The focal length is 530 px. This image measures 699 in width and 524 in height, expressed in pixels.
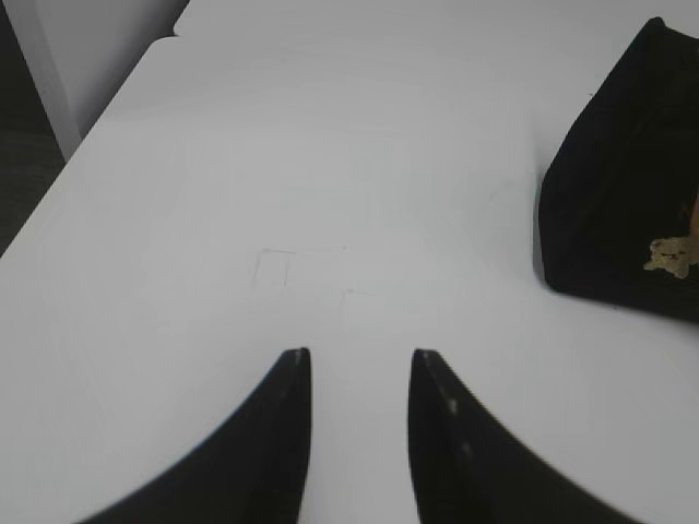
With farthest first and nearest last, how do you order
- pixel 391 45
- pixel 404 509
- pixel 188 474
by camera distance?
1. pixel 391 45
2. pixel 404 509
3. pixel 188 474

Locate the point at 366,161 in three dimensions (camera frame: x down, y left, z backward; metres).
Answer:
(-0.082, -0.013, -0.506)

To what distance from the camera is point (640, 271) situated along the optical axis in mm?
368

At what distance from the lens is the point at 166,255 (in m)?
0.414

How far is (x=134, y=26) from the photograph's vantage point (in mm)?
626

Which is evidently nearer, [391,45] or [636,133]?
[636,133]

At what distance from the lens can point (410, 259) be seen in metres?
0.420

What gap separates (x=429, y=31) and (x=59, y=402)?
1.975 ft

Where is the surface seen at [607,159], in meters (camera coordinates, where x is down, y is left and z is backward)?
(-0.054, -0.157, -0.333)

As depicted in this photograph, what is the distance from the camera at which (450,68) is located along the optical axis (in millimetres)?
638

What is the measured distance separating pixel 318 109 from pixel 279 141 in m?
0.070

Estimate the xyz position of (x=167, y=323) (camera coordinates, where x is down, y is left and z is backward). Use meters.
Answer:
(0.053, 0.127, -0.371)

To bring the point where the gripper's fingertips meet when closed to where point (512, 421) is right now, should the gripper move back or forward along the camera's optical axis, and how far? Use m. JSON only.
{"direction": "forward", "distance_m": 0.208}

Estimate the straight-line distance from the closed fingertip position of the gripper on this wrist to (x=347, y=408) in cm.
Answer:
22.1

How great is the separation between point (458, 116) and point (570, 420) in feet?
1.111

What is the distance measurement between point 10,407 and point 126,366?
6.7 cm

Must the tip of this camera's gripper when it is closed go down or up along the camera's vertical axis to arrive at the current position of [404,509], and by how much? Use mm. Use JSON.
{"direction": "down", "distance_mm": 109}

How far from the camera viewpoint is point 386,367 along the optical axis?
352 mm

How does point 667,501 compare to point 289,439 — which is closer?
point 289,439

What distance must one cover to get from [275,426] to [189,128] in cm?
49.7

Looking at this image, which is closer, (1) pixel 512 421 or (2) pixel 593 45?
(1) pixel 512 421

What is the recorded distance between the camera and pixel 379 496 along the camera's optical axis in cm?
29.6

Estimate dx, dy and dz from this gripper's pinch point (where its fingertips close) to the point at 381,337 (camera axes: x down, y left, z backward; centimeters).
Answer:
(3.0, -1.8, -24.8)

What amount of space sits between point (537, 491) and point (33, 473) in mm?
319

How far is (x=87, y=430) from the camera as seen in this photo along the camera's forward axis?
31.7 centimetres

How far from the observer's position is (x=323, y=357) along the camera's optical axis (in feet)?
1.167

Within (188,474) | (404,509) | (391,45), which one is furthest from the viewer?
(391,45)
